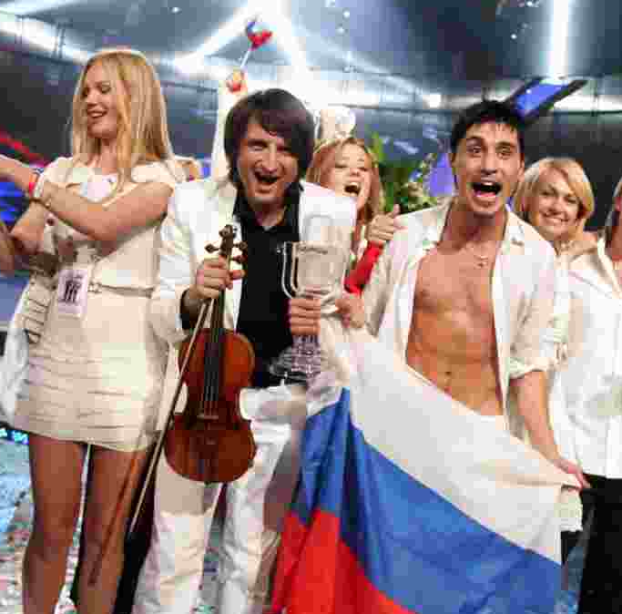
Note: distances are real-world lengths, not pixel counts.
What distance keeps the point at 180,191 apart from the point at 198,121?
7.64 meters

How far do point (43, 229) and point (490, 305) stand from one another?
1.44m

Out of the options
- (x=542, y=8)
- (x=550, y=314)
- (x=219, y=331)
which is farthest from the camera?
(x=542, y=8)

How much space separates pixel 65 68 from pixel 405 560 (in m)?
8.79

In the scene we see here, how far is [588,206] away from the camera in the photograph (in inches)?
148

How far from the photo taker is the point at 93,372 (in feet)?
9.11

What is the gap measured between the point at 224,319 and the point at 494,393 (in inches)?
35.7

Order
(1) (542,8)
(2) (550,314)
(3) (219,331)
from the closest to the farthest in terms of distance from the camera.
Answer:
(3) (219,331)
(2) (550,314)
(1) (542,8)

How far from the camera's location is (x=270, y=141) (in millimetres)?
2715

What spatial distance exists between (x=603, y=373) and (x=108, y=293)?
1890 millimetres

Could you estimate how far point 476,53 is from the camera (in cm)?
1055

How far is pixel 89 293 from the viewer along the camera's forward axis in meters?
2.82

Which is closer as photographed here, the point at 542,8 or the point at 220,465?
the point at 220,465

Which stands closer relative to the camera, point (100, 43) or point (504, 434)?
point (504, 434)

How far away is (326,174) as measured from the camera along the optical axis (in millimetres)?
4054

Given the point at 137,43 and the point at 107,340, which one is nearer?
the point at 107,340

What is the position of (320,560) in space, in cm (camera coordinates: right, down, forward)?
(3, 73, 254)

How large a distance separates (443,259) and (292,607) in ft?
3.93

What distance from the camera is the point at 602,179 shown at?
9790 mm

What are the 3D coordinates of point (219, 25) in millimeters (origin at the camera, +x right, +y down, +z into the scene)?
(-1025, -3158, 10236)

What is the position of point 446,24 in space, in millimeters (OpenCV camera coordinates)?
(1571, -3265, 10487)

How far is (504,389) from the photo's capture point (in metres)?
2.81

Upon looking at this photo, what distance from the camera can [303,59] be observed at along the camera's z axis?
10.4 m
